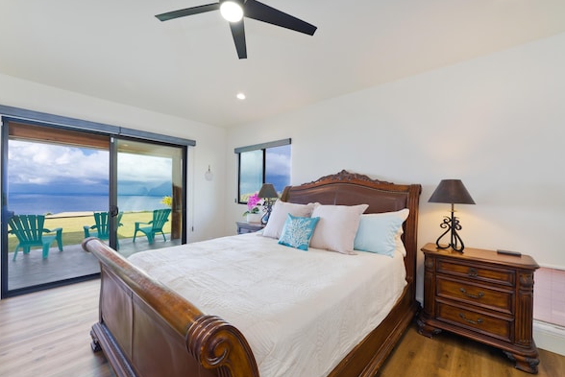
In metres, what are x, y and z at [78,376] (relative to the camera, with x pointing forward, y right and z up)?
(1.60, -1.44, -1.33)

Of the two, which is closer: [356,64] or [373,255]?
[373,255]

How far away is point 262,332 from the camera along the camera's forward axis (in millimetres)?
932

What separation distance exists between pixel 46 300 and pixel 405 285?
13.1 ft

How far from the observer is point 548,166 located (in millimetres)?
2082

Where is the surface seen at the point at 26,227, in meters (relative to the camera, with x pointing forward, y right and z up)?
(3.02, -3.36, -0.52)

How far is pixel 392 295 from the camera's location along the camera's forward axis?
195cm

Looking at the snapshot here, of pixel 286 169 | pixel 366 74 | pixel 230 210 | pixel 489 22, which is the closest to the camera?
pixel 489 22

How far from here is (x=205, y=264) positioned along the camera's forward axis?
1720 mm

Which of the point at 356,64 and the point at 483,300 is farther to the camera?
the point at 356,64

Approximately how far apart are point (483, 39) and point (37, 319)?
4.95 meters

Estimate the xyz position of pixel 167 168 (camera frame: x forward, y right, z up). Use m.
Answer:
(4.35, -2.13, 0.37)

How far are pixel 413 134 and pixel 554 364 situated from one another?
2259mm

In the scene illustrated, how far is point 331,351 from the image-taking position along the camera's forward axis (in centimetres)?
119

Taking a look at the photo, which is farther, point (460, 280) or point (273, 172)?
point (273, 172)

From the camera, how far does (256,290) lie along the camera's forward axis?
1.28m

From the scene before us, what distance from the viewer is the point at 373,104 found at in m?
3.04

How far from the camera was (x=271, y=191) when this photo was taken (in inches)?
144

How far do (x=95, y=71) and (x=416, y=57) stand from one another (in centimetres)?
343

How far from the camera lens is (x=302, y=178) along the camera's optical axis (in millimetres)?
3658

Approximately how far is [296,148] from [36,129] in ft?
11.6

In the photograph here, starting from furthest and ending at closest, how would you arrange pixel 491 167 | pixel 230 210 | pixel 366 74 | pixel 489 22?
pixel 230 210, pixel 366 74, pixel 491 167, pixel 489 22

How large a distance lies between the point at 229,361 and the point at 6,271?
3801 mm
